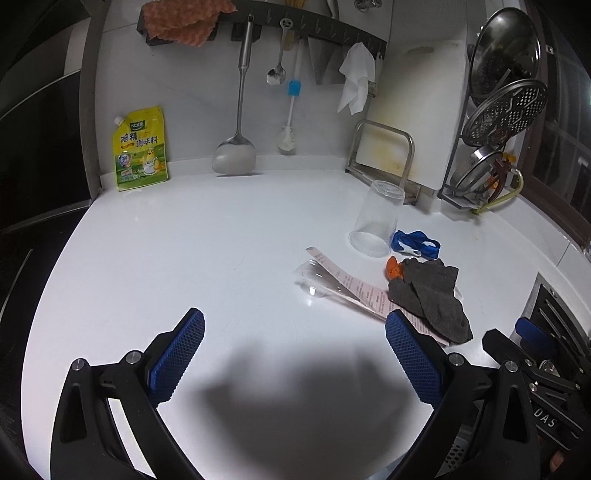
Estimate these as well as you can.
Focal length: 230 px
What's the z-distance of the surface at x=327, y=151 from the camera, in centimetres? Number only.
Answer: 59
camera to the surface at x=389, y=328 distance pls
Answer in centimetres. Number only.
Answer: 11
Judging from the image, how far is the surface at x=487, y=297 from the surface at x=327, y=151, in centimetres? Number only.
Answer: 53
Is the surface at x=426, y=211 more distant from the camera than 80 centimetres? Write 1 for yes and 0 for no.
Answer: 0
